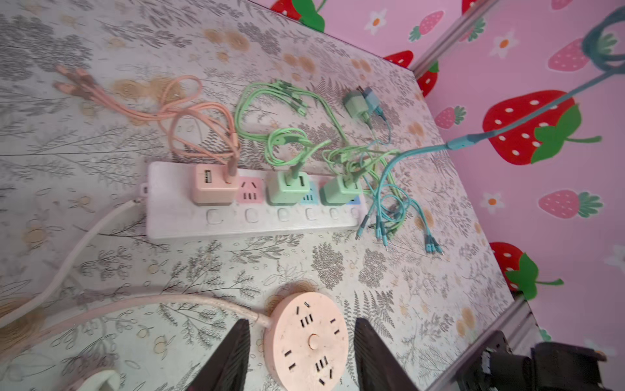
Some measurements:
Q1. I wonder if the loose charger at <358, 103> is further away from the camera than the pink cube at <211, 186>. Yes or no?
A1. yes

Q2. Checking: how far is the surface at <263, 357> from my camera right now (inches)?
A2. 9.8 in

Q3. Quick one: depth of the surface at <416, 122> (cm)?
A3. 63.4 cm

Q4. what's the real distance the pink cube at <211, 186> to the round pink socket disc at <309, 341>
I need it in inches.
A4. 7.5 in

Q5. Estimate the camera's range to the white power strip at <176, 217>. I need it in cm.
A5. 22.1 cm

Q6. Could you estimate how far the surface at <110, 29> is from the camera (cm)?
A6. 28.3 cm

